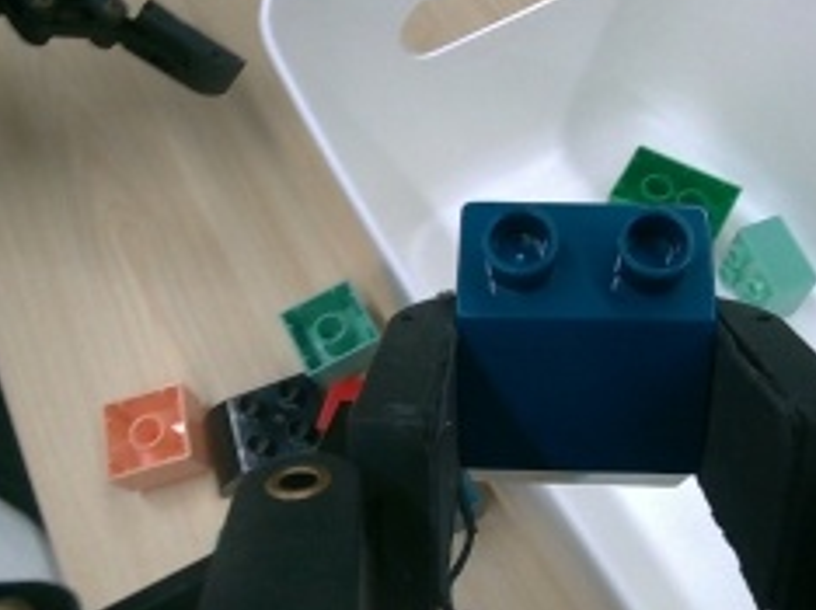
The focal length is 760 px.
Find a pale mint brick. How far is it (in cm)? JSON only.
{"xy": [768, 266], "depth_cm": 29.2}
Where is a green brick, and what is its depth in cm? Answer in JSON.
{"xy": [674, 186], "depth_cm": 32.5}
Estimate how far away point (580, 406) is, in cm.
9.8
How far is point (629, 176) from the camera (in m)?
0.325
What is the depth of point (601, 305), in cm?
9.4
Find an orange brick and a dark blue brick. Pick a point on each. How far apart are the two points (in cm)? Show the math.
Orange brick: pixel (151, 430), depth: about 29.3 cm
Dark blue brick: pixel (587, 346), depth: about 9.5 cm
Difference in the image plane: about 15.5 cm
Depth difference = 29.3 - 9.5 = 19.8 cm
Total distance = sqrt(difference in the image plane^2 + depth difference^2) = sqrt(15.5^2 + 19.8^2) = 25.1 cm
